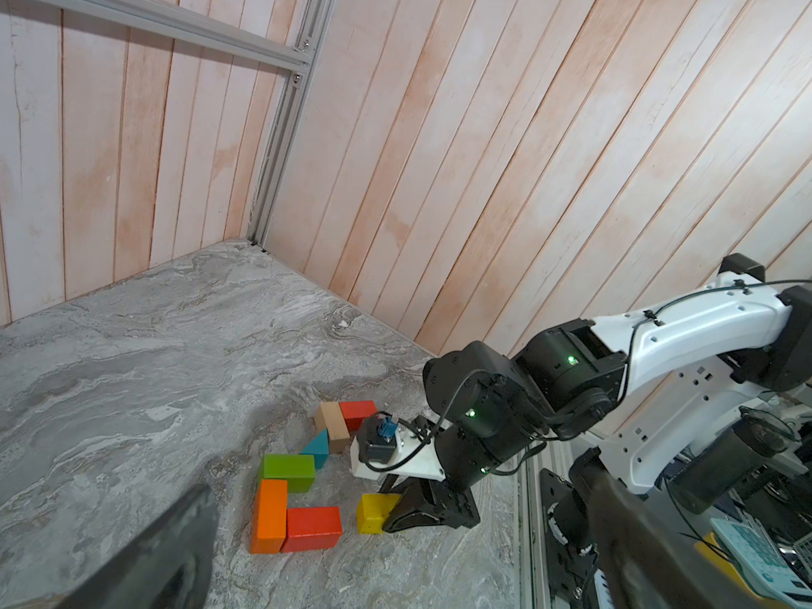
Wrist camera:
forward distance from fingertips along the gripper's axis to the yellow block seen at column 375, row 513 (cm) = 19.7
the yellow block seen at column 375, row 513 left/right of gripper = left
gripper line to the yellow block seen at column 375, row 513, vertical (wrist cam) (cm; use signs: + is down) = 31.1
